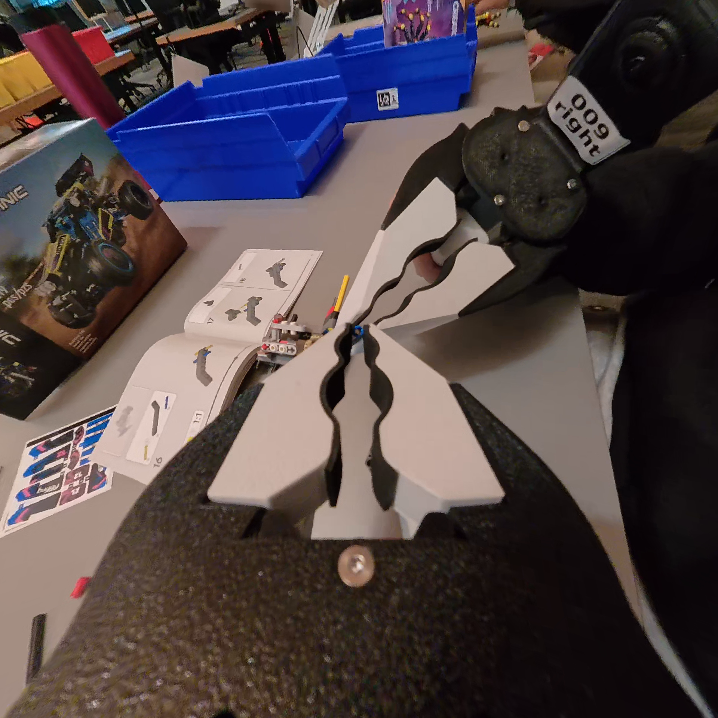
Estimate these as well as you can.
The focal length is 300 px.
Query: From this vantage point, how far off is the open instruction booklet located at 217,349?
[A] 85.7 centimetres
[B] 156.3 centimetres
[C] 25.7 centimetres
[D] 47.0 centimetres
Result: C
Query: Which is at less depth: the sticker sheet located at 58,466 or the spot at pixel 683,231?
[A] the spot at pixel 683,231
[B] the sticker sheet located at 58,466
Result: A
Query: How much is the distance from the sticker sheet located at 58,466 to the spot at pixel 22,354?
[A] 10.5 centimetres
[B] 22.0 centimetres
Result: A
